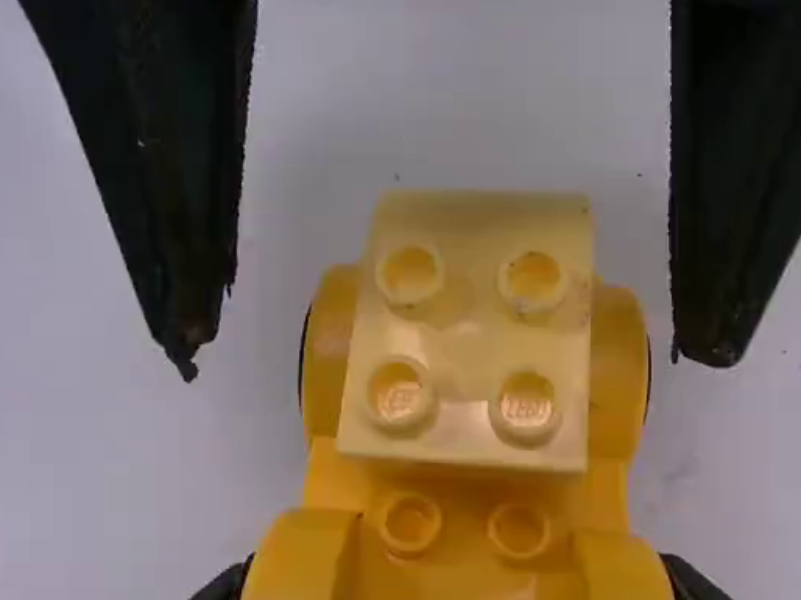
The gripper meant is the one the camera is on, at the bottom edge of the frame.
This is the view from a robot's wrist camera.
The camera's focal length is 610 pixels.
camera depth of the yellow build: 85 mm
gripper centering move for the yellow build: left 0 mm and up 9 mm
